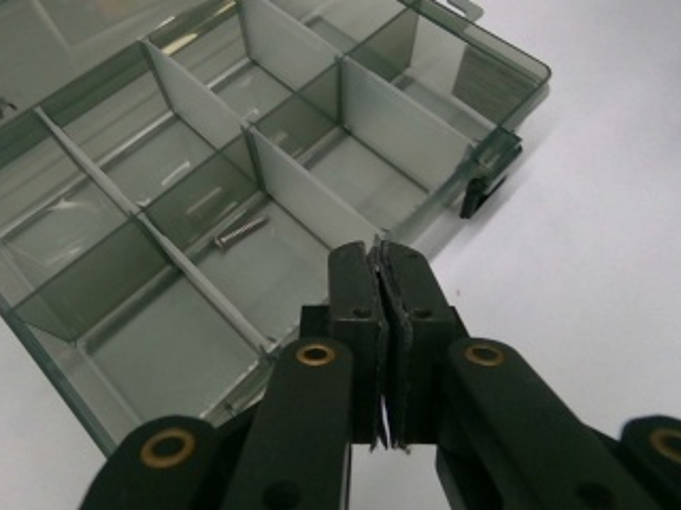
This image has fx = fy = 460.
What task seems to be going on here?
Sorting or picking up small hardware
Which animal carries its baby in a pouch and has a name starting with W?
A wombat carries its baby in a pouch.
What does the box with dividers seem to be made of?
It seems to be made of clear, tinted plastic.
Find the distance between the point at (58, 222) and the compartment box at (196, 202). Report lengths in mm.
70 millimetres
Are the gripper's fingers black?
Yes, the gripper's fingers are black.
